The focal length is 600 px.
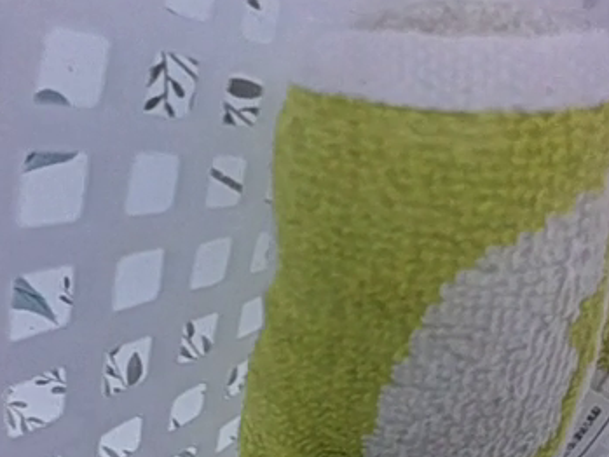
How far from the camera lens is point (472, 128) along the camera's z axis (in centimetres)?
6.2

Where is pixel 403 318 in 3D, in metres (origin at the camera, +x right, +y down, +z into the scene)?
(0.011, 0.010, 0.067)

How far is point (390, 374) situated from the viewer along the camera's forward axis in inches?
2.72

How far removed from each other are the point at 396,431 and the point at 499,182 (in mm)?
33

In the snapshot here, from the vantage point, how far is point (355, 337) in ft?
0.228

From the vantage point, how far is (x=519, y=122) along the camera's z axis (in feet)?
0.204

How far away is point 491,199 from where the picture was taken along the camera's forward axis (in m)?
0.063

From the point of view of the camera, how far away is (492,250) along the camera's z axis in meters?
0.064

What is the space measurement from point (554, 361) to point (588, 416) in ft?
0.165

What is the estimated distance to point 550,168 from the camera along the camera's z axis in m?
0.063

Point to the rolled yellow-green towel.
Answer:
[437,250]

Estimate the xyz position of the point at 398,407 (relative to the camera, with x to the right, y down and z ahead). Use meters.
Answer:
(0.011, 0.022, 0.070)

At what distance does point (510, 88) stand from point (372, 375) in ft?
0.123

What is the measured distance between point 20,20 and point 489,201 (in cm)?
5.0

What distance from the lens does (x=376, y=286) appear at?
0.220 ft
